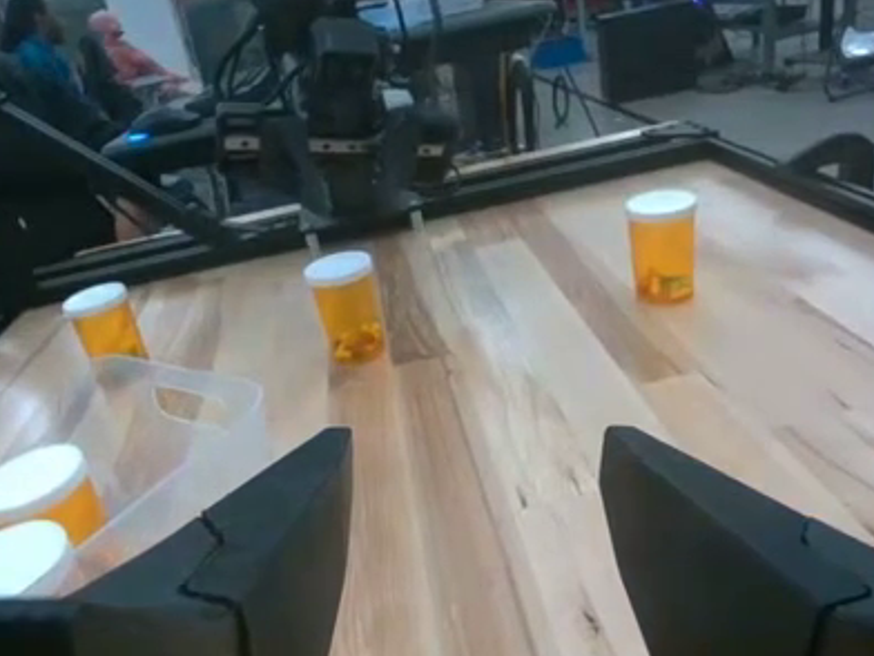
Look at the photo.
- Should you shift left or right to be lined up with the white cap at (18, 563)?
(A) right
(B) left
- (B)
- How much further along its pointing direction must the tool tip go to reach the level of the white cap at (18, 563)?
(A) 3 centimeters
(B) 6 centimeters
(C) 21 centimeters
(D) 11 centimeters
- (D)
